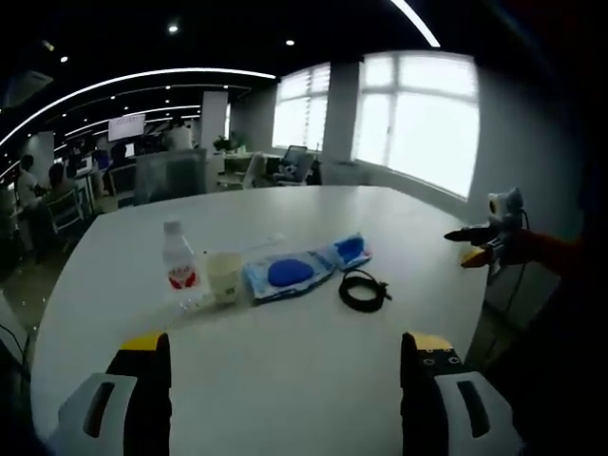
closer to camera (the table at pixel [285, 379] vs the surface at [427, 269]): table at pixel [285, 379]
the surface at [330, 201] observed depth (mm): 885
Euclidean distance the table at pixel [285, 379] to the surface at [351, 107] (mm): 3204
